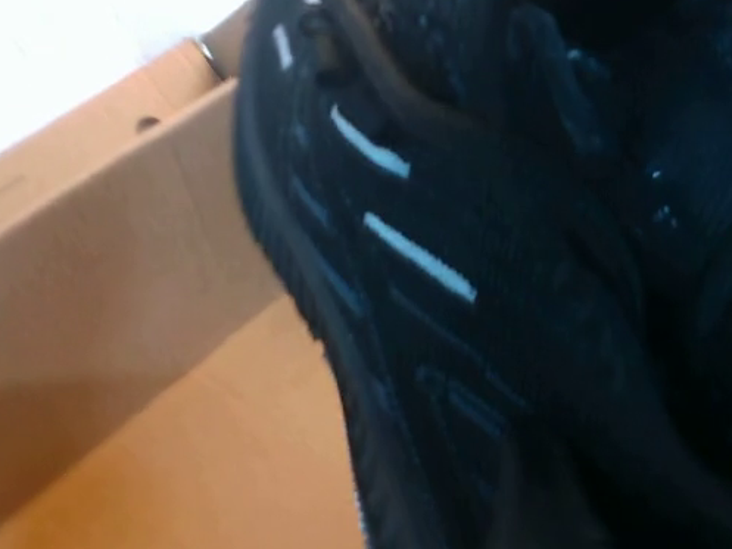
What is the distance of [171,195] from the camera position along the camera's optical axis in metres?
0.392

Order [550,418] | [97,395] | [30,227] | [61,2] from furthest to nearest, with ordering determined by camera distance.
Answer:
[61,2]
[97,395]
[30,227]
[550,418]

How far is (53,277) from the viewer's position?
36.6cm

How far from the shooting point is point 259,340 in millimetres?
448

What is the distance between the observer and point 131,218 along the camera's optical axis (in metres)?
0.383

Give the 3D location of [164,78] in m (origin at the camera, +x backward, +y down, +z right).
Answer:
(-0.554, -0.120, -0.123)

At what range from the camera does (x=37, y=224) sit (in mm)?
352

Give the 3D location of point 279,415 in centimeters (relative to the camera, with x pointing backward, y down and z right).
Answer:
(-41.0, 6.6, -4.0)

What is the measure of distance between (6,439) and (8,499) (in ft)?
0.109

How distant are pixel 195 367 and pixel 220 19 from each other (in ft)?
0.790

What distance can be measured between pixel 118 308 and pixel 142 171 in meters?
0.063

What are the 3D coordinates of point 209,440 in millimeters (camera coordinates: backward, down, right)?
(-409, 77, -72)

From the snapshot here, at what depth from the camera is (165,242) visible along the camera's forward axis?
40.0 centimetres

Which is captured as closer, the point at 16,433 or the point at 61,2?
the point at 16,433

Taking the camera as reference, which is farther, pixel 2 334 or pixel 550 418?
pixel 2 334

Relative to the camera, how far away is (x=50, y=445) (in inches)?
15.88

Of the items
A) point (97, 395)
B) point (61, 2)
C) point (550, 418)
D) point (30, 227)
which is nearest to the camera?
point (550, 418)

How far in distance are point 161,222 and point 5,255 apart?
7.0 centimetres

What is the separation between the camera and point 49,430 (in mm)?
399

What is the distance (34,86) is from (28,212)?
7.30 inches

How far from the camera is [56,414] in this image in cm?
39.8

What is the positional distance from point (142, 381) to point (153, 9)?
23.6 cm
